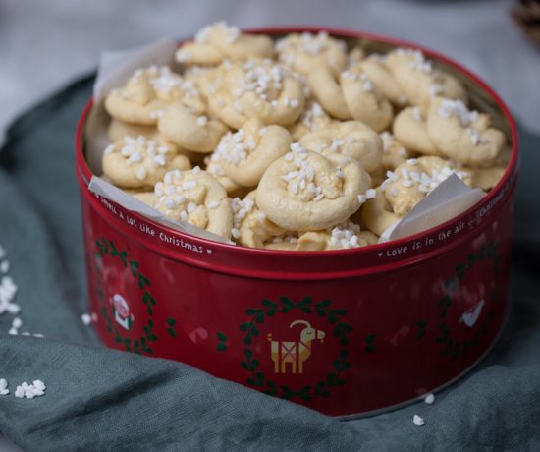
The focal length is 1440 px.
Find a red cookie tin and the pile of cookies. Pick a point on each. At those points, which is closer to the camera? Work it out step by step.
Red cookie tin: at (311, 295), depth: about 61.0 cm
Pile of cookies: at (295, 138), depth: about 67.2 cm
Comparison: 61.0 < 67.2
Closer: red cookie tin
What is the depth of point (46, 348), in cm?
64.0
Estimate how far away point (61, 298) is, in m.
0.725
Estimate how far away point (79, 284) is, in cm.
74.7
